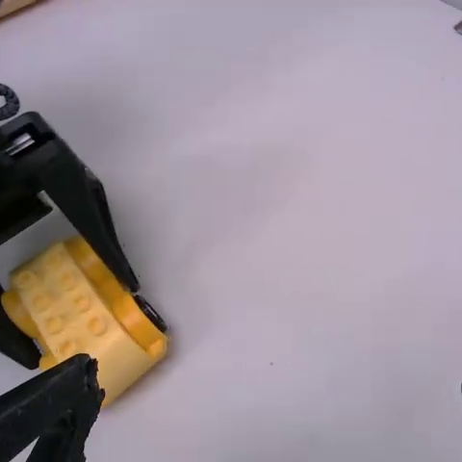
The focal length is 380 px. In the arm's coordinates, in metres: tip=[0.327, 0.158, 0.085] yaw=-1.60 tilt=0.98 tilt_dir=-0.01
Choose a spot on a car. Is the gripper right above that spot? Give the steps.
Car: at (86, 322)
Where the gripper would land: (288, 416)
Gap right in the image ≈ -0.102 m
Gap up in the image ≈ 0.040 m
Image right, in the arm's axes = (cos(yaw), sin(yaw)) = (cos(-1.60), sin(-1.60)) = (-0.029, -1.000)
Image up, in the arm's axes = (-sin(yaw), cos(yaw)) = (1.000, -0.029)
Move = gap right * image right + gap up * image up = -0.102 * (-0.029, -1.000) + 0.040 * (1.000, -0.029) = (0.043, 0.101) m
New position = tip + move = (0.327, 0.158) + (0.043, 0.101) = (0.370, 0.259) m
Distance to move = sqrt(0.043^2 + 0.101^2) = 0.110 m
Lined up (within 0.02 m)? 0.110 >= 0.02, so no
